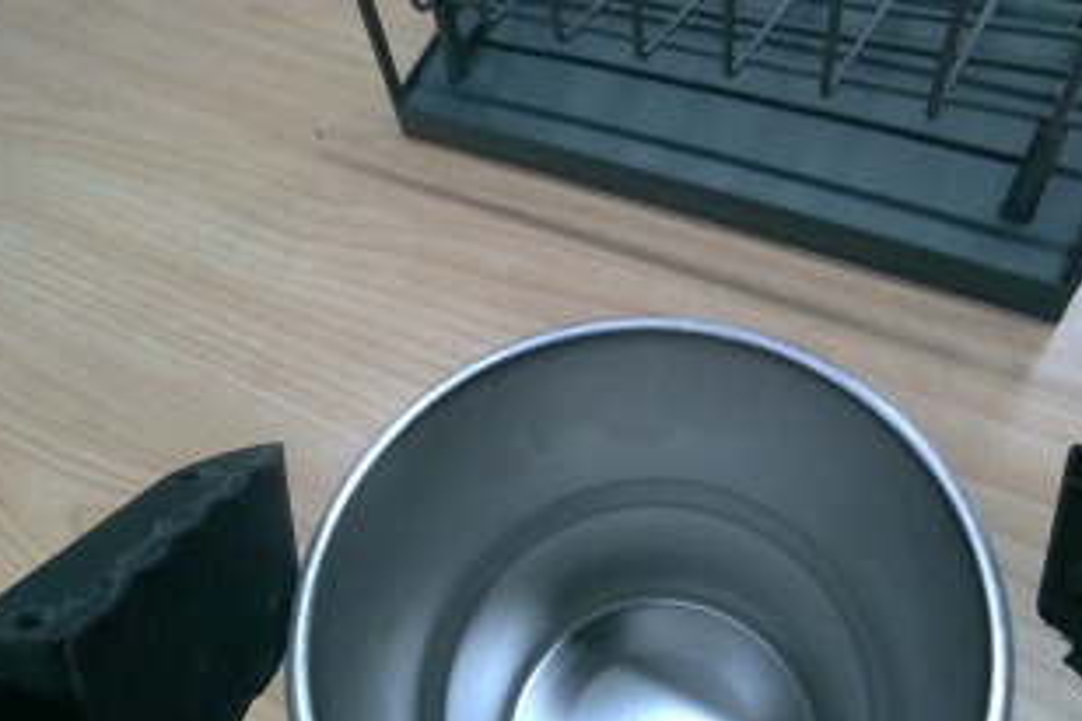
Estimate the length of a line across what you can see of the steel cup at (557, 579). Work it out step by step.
Physical span ≈ 7.4 cm
Edge pixels: (302, 579), (999, 579)
Span in pixels = 999 − 302 = 697 px
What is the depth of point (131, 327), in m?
0.240
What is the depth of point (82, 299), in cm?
25.1
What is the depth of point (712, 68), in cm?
24.6
